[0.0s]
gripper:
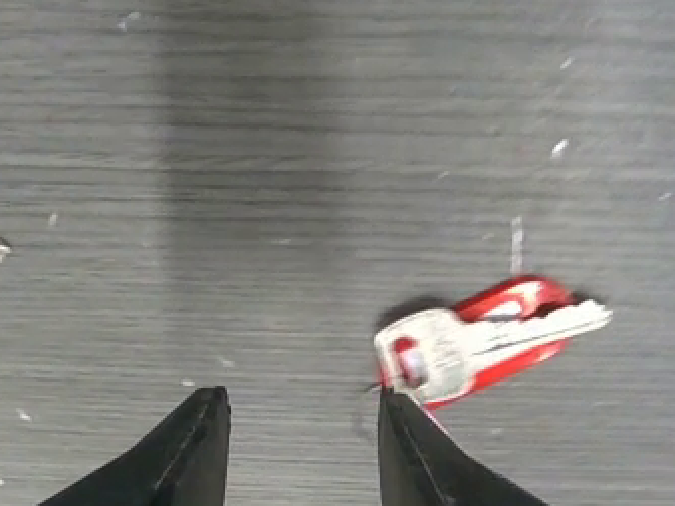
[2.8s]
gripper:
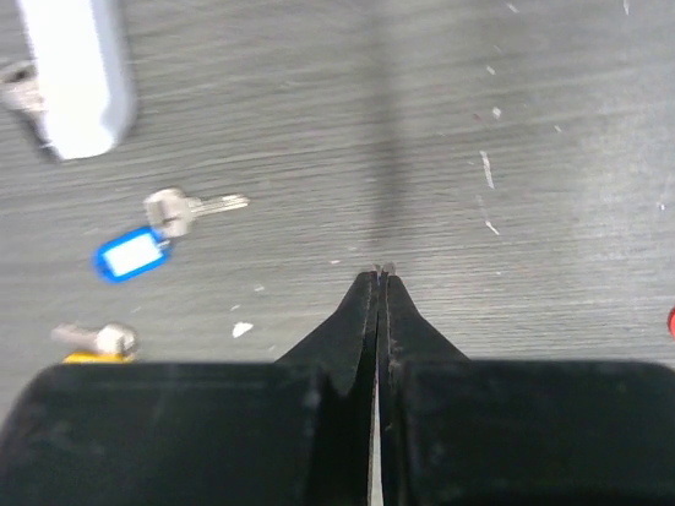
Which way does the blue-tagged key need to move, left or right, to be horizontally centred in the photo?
right

